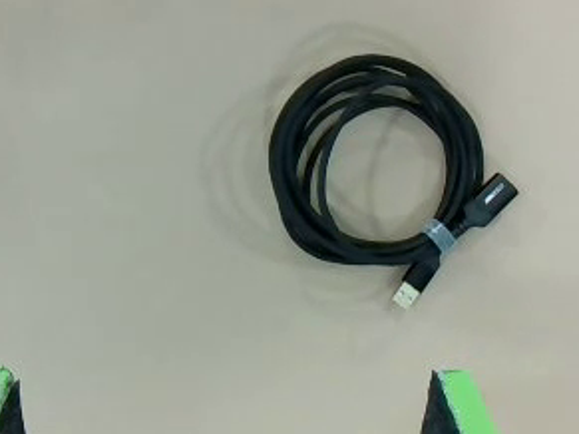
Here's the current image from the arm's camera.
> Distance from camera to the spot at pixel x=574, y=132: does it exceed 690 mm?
nope
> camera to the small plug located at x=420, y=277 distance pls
409 mm
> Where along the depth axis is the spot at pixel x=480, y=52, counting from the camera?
429 mm
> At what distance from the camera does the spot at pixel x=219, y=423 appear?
419 mm
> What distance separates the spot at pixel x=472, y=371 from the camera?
422 mm
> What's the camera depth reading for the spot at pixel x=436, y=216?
418 mm
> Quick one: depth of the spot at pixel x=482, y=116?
427 mm
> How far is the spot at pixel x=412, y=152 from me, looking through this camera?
427 mm
